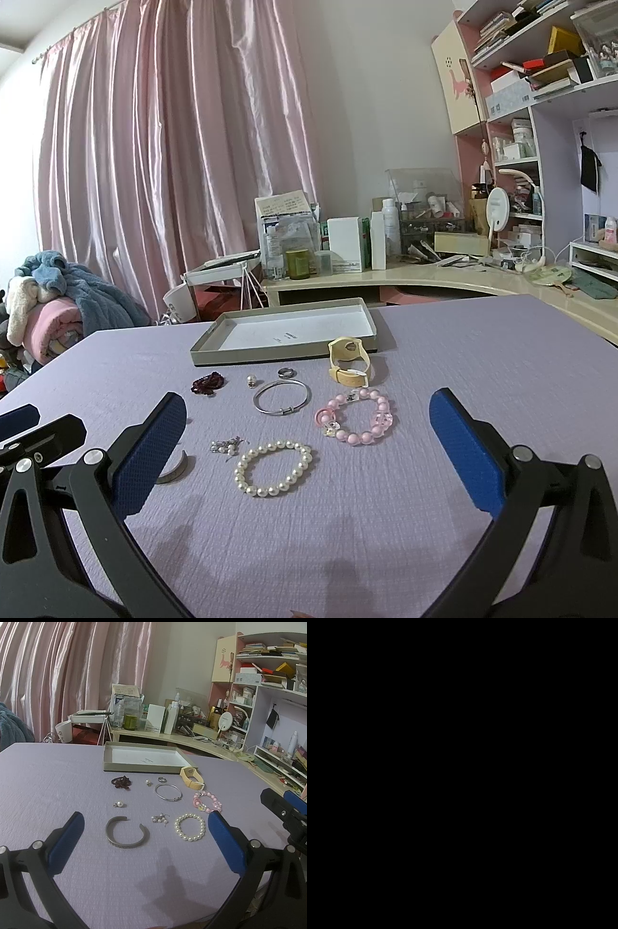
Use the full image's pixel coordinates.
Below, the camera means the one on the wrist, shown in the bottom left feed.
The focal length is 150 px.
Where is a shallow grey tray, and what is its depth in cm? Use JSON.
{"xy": [108, 758], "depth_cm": 47.9}
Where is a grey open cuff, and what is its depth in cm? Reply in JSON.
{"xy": [127, 832], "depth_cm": 23.5}
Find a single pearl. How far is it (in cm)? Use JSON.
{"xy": [119, 804], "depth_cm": 28.7}
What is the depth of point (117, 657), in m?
0.921
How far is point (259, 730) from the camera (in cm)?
90.3
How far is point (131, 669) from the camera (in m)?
1.017
